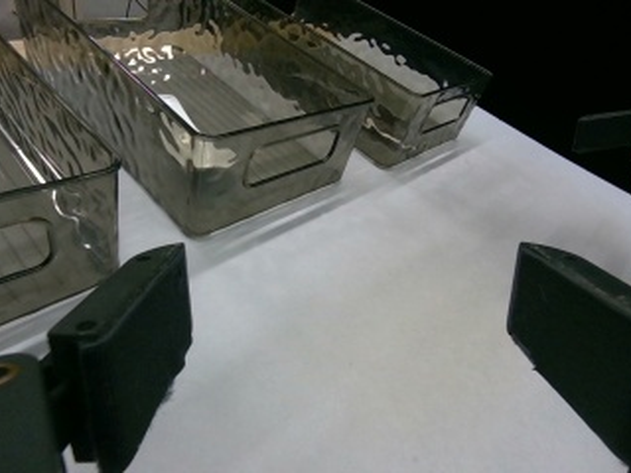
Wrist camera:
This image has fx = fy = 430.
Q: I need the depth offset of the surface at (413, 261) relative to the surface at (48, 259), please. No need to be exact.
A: By about 122 mm.
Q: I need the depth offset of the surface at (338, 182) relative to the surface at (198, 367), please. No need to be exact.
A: By about 149 mm.
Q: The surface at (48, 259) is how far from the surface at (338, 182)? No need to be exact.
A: About 226 mm apart.
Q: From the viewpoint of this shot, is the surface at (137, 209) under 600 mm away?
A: yep
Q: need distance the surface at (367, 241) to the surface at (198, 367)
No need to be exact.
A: Close to 156 mm.
